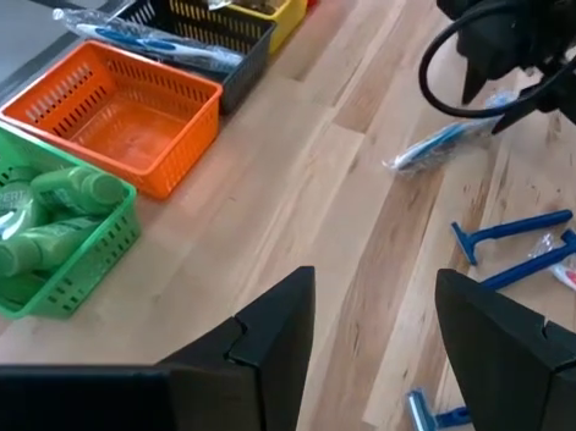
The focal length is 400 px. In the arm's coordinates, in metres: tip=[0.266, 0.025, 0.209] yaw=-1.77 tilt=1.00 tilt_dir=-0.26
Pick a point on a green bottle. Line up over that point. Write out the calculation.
Green bottle: at (82, 189)
Spot straight below the gripper: (328, 429)
Error right in the image: about -0.180 m
Error up in the image: about 0.135 m
Image right, in the arm's axes = (cos(yaw), sin(yaw)) = (cos(-1.77), sin(-1.77)) = (-0.198, -0.980)
Image up, in the arm's axes = (-sin(yaw), cos(yaw)) = (0.980, -0.198)
Move = error right * image right + error up * image up = -0.180 * (-0.198, -0.980) + 0.135 * (0.980, -0.198) = (0.168, 0.150) m
Goal = tip + move = (0.266, 0.025) + (0.168, 0.150) = (0.434, 0.175) m
Length of the move = sqrt(0.168^2 + 0.150^2) = 0.225 m
Already lined up (within 0.02 m)? 0.225 >= 0.02, so no
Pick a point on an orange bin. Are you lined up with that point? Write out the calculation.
Orange bin: at (114, 108)
Spot straight below the gripper: (328, 429)
Error right in the image: about -0.228 m
Error up in the image: about 0.290 m
Image right, in the arm's axes = (cos(yaw), sin(yaw)) = (cos(-1.77), sin(-1.77)) = (-0.198, -0.980)
Image up, in the arm's axes = (-sin(yaw), cos(yaw)) = (0.980, -0.198)
Move = error right * image right + error up * image up = -0.228 * (-0.198, -0.980) + 0.290 * (0.980, -0.198) = (0.329, 0.166) m
Goal = tip + move = (0.266, 0.025) + (0.329, 0.166) = (0.595, 0.191) m
Length of the move = sqrt(0.329^2 + 0.166^2) = 0.369 m
Lined up (within 0.02 m)? 0.369 >= 0.02, so no
